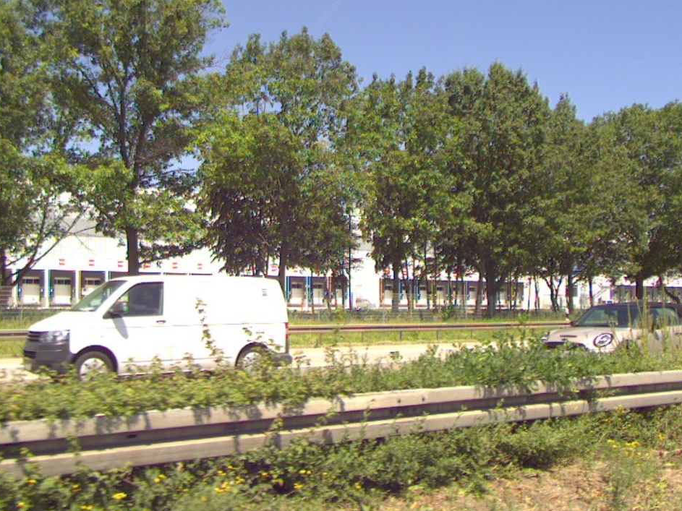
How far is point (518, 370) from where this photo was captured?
5649mm

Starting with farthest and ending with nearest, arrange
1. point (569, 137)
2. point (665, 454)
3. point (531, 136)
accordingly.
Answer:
point (569, 137), point (531, 136), point (665, 454)

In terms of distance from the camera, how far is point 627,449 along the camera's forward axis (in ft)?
18.2

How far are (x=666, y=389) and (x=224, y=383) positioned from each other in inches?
179

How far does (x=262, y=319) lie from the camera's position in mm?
13132

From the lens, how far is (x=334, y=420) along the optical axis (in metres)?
4.59

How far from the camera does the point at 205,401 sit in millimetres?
4103

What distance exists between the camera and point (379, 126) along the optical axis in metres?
47.8

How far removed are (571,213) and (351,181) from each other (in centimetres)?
2152

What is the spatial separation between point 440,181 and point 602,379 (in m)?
41.6

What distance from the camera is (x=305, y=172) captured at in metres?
49.7

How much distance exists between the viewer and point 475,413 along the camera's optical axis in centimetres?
522

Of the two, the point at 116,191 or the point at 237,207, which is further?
the point at 237,207

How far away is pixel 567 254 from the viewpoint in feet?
214

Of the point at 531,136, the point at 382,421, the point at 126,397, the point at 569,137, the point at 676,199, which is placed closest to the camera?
the point at 126,397

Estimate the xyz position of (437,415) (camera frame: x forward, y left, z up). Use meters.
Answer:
(5.16, -0.67, -1.10)

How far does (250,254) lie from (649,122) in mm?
37398

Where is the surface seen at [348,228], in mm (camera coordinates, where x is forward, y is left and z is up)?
(59133, -483, 2173)

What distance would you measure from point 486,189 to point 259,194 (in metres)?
19.2

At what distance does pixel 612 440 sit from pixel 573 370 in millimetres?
616

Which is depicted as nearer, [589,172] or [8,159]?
[8,159]

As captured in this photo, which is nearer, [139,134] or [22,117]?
[22,117]

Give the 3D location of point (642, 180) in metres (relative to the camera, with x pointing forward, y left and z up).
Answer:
(64.56, -25.52, 6.16)
